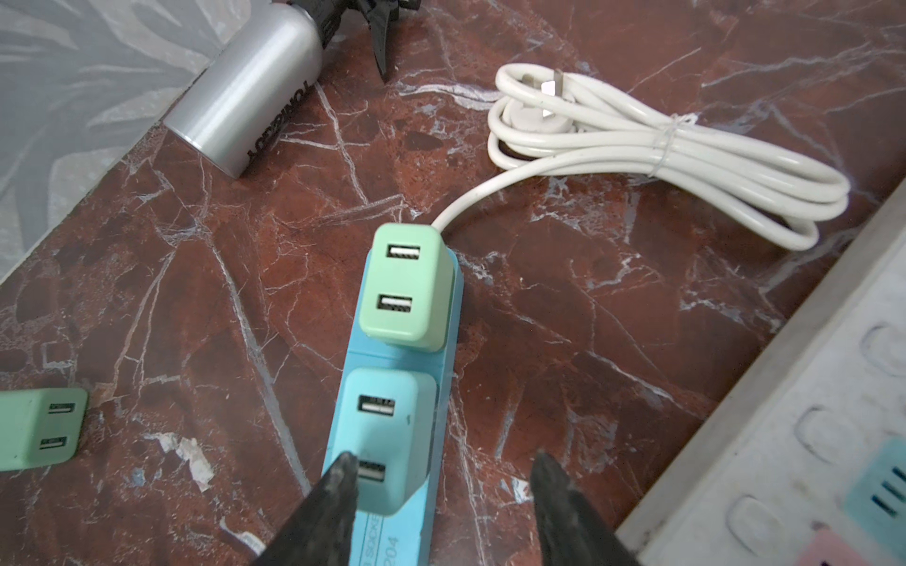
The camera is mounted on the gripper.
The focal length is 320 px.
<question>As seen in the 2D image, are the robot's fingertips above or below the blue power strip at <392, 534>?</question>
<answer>In the 2D image, the robot's fingertips are above the blue power strip at <392, 534>.</answer>
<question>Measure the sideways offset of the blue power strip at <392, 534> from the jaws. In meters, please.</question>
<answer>0.019 meters to the left.</answer>
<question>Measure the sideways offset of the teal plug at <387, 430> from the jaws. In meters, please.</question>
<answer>0.016 meters to the left.</answer>
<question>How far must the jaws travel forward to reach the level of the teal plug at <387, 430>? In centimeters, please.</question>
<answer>Around 0.9 centimeters to go.</answer>
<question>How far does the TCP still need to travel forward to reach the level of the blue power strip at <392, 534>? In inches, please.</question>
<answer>The blue power strip at <392, 534>: 0.5 inches.</answer>
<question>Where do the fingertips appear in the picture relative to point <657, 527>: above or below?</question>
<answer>In the picture, the fingertips are above point <657, 527>.</answer>
